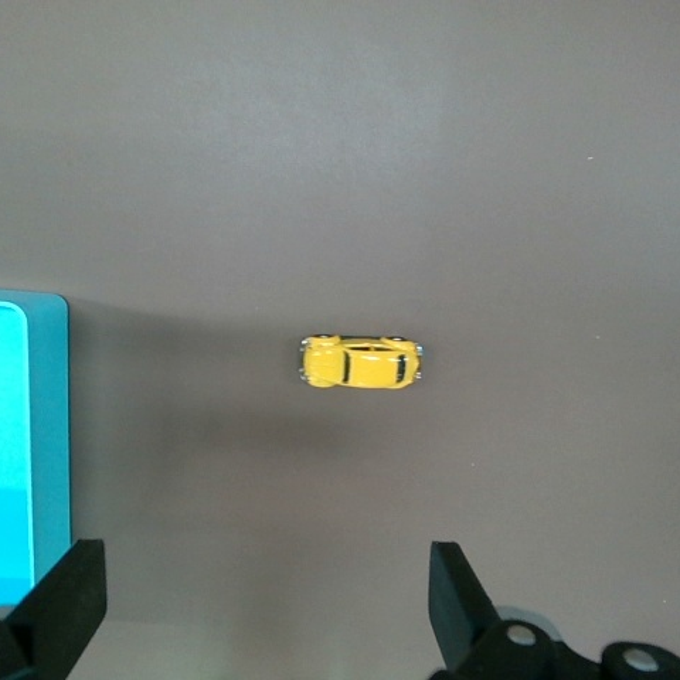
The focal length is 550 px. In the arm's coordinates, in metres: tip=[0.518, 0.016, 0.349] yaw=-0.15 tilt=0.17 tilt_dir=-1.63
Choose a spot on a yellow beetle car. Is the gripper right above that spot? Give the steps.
Yellow beetle car: at (363, 363)
Where the gripper would land: (286, 313)
Offset right in the picture ~ 0.063 m
Offset up in the picture ~ -0.030 m
Picture right, in the arm's axes = (cos(yaw), sin(yaw)) = (cos(-0.15), sin(-0.15)) = (0.989, -0.149)
Picture up, in the arm's axes = (-sin(yaw), cos(yaw)) = (0.149, 0.989)
Move = offset right * picture right + offset up * picture up = 0.063 * (0.989, -0.149) + (-0.030) * (0.149, 0.989) = (0.058, -0.039) m
Target = tip + move = (0.518, 0.016) + (0.058, -0.039) = (0.576, -0.023) m
Length of the move = sqrt(0.058**2 + (-0.039)**2) = 0.070 m
Lined up (within 0.02 m)? 0.070 >= 0.02, so no
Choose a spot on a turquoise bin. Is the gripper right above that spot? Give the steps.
Turquoise bin: at (46, 427)
Where the gripper would land: (286, 313)
Offset right in the picture ~ -0.204 m
Offset up in the picture ~ -0.078 m
Picture right, in the arm's axes = (cos(yaw), sin(yaw)) = (cos(-0.15), sin(-0.15)) = (0.989, -0.149)
Picture up, in the arm's axes = (-sin(yaw), cos(yaw)) = (0.149, 0.989)
Move = offset right * picture right + offset up * picture up = -0.204 * (0.989, -0.149) + (-0.078) * (0.149, 0.989) = (-0.213, -0.047) m
Target = tip + move = (0.518, 0.016) + (-0.213, -0.047) = (0.305, -0.031) m
Length of the move = sqrt((-0.213)**2 + (-0.047)**2) = 0.218 m
Lined up (within 0.02 m)? 0.218 >= 0.02, so no
